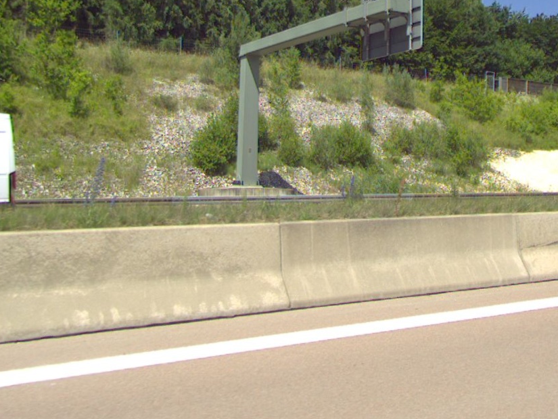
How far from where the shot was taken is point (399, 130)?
43208 mm

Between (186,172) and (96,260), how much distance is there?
2710 cm

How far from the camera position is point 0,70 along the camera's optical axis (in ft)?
120

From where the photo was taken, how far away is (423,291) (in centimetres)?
729

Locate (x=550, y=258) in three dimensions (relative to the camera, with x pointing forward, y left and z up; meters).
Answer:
(8.78, -3.55, -0.60)

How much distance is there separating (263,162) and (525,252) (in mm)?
27529

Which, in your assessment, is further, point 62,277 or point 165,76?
point 165,76

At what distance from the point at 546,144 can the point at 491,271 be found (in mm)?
47561

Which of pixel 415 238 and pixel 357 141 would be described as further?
pixel 357 141

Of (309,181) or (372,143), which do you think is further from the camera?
(372,143)

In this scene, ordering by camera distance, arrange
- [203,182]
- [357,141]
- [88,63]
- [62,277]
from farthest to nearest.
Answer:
[88,63] > [357,141] > [203,182] > [62,277]

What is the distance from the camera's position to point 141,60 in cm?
4572

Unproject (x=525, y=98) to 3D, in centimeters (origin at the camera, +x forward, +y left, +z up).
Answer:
(6223, -2323, 1007)

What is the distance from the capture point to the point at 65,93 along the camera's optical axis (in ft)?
120

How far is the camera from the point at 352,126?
39.1m

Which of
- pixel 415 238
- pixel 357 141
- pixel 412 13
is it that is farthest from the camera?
pixel 357 141

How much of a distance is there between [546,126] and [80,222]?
54895 mm

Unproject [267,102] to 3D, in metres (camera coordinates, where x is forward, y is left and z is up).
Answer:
(44.82, 0.77, 6.97)

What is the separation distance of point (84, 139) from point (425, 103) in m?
43.1

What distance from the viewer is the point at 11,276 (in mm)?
5501

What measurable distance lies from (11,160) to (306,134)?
29.0 metres

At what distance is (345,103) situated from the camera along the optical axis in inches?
1942

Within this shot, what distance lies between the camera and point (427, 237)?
307 inches
